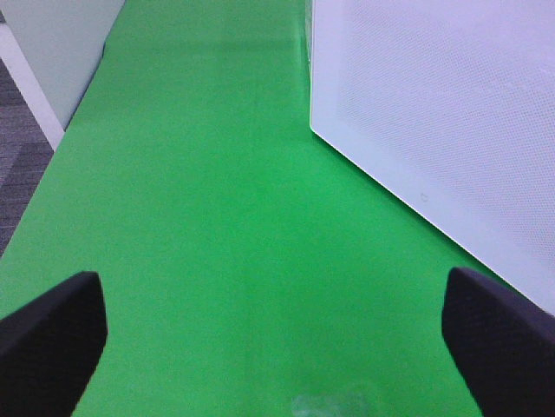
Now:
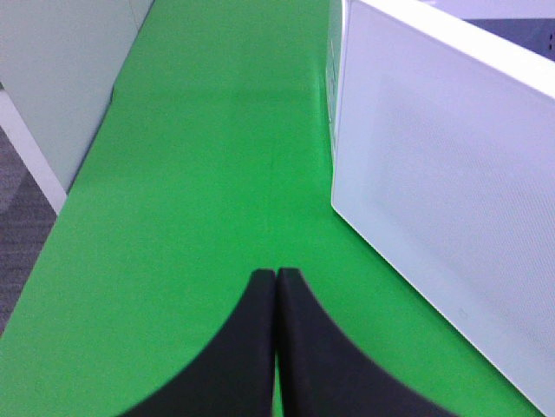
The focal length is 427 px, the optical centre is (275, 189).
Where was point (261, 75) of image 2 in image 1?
[244, 29]
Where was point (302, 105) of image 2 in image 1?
[283, 53]
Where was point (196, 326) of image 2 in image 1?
[189, 225]
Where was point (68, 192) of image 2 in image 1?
[65, 129]
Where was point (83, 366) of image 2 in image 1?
[88, 259]
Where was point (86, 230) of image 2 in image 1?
[85, 157]
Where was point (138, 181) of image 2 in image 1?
[131, 117]
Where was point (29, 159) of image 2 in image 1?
[30, 95]
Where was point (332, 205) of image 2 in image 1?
[311, 128]
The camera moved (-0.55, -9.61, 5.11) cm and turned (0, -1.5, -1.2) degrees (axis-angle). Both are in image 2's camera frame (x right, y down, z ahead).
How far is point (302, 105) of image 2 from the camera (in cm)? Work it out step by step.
Same point in image 1: (283, 53)
Lens distortion: small
With the camera's turn undone = (283, 53) rotated by (0, 1.5, 1.2) degrees = (297, 53)
Disparity in y = 53 - 105 = -52 px
Pixels from centre = 53 - 189 = -136 px
Depth = (focal length × move down - pixels from centre × move ahead) / disparity = (427 × (-9.61) - (-136) × 5.11) / (-52) = (-4103.47 - (-694.96)) / (-52) = -3408.51 / (-52) = 65.5 cm
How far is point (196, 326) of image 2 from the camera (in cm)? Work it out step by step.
Same point in image 1: (189, 225)
Lens distortion: small
With the camera's turn undone = (189, 225) rotated by (0, 1.5, 1.2) degrees = (200, 223)
Disparity in y = 223 - 326 = -103 px
Pixels from centre = 223 - 189 = 34 px
Depth = (focal length × move down - pixels from centre × move ahead) / disparity = (427 × (-9.61) - 34 × 5.11) / (-103) = (-4103.47 - 173.74) / (-103) = -4277.21 / (-103) = 41.5 cm
